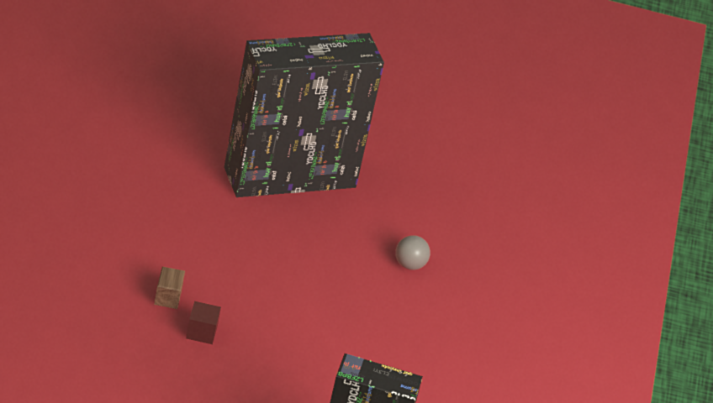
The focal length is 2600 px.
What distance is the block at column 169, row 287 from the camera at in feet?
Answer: 10.1 feet.
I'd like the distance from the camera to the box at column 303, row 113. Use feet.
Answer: 10.5 feet.
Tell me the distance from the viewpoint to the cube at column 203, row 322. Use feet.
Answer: 10.0 feet.
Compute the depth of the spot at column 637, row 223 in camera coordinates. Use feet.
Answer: 11.0 feet.
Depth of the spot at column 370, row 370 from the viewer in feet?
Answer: 9.2 feet.
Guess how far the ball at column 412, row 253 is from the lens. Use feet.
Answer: 10.5 feet.
